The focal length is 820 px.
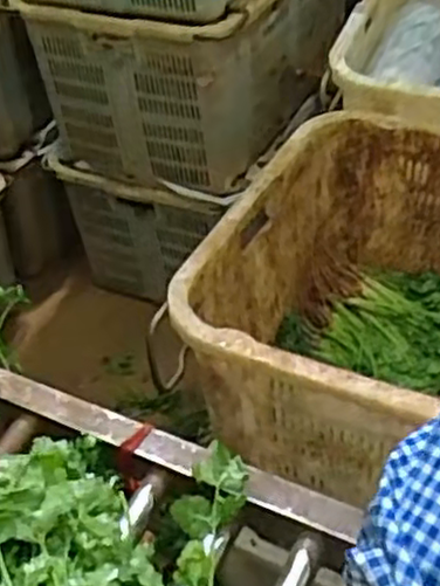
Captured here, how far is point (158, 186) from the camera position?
1.665 metres

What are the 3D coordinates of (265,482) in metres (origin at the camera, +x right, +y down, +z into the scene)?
(0.031, 0.131, 0.568)

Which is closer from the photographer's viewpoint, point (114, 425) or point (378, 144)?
point (114, 425)

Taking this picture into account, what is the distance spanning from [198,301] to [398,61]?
633mm

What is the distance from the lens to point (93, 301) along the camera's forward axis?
75.08 inches

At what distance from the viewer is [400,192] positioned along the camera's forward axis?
117.4cm

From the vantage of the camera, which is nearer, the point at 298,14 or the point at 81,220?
the point at 298,14

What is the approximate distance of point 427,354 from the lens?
3.696 feet

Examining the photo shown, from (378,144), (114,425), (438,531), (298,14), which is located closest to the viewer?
(438,531)

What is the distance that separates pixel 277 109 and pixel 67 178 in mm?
469

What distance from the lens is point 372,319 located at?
3.829 feet

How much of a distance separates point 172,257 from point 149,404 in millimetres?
317

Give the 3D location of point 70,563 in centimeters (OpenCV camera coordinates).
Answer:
(-8.6, 15.5, 47.3)

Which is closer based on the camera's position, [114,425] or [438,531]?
[438,531]

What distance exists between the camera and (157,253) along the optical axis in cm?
179.4

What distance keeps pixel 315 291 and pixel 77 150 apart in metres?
0.730

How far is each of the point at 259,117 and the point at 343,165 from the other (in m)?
0.530

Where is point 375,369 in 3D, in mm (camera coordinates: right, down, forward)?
(212, 104, 1129)

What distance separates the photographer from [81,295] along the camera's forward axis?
6.205ft

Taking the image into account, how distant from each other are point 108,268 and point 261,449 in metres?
1.017

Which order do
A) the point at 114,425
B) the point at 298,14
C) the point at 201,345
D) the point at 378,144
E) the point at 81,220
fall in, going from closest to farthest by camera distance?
the point at 114,425 → the point at 201,345 → the point at 378,144 → the point at 298,14 → the point at 81,220

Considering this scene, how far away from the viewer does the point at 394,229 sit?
47.71 inches

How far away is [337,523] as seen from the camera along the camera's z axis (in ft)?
1.781
